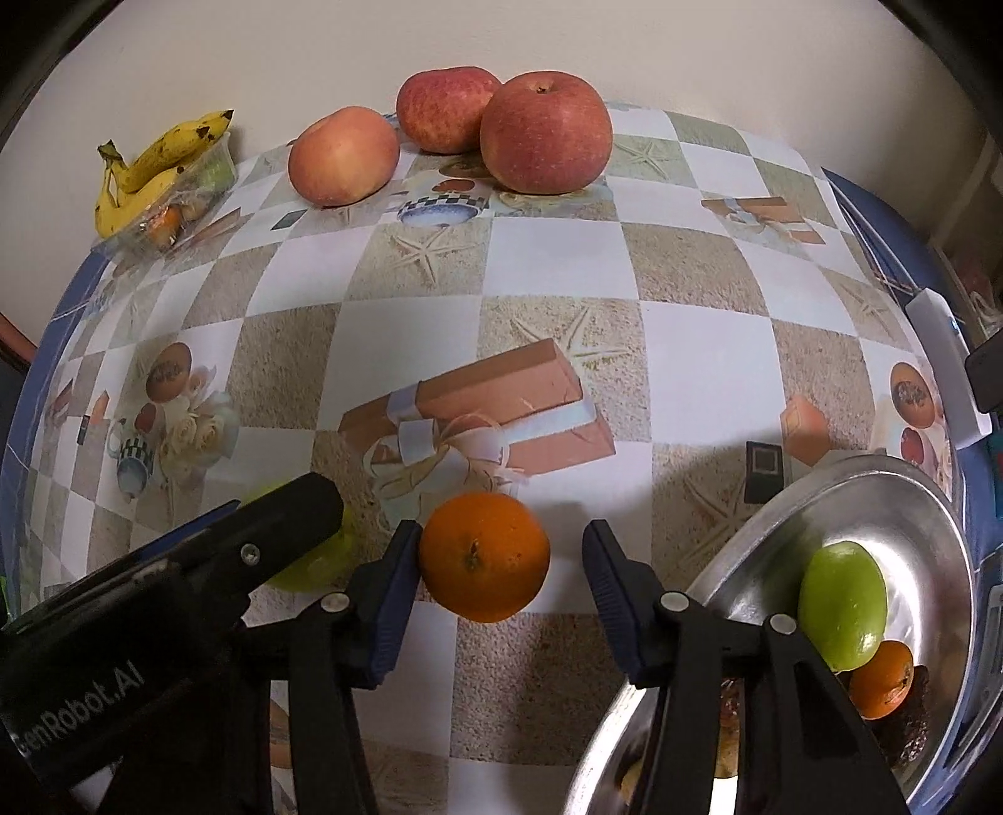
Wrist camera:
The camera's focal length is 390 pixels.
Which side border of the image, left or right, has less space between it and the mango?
left
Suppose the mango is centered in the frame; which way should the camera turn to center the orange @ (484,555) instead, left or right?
right
